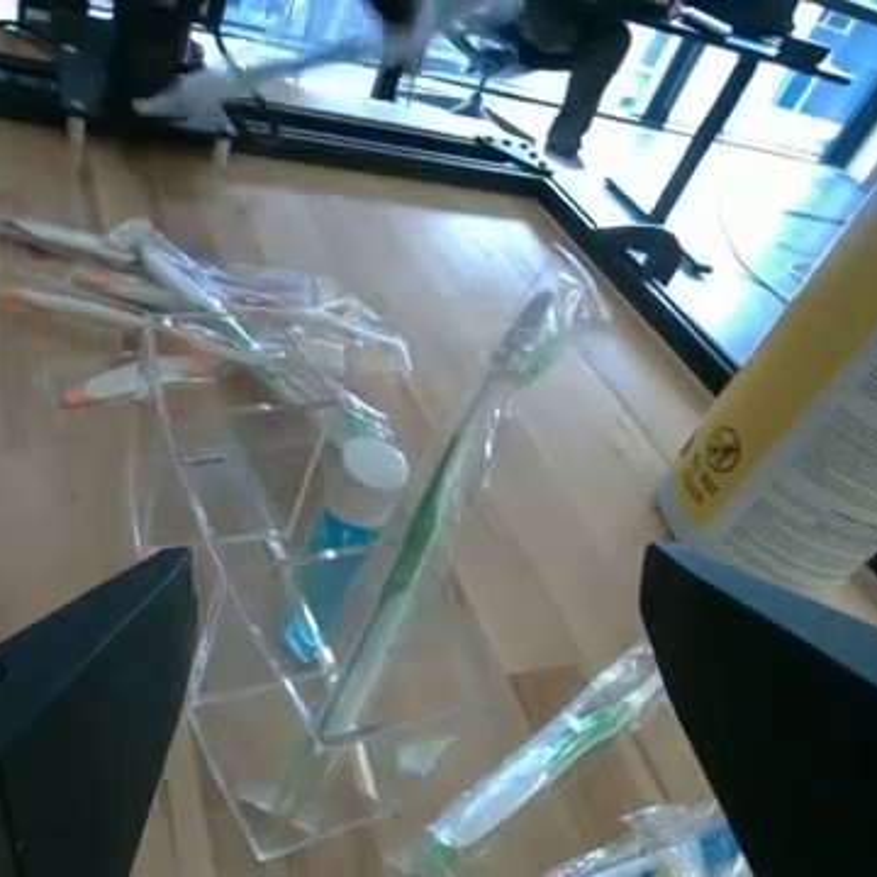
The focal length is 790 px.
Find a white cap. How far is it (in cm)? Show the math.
Pixel: (369, 483)
Edge pixels: (351, 521), (384, 442)
Span in the image = √((384 - 351)² + (521 - 442)²) = 86 px
Real span ≈ 2.8 cm
Distance = focal length × real span / span in the image = 790 × 2.8 / 86 = 25.7 cm
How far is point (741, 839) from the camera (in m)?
0.085
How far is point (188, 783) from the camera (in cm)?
24.9
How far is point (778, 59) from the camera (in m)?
2.649
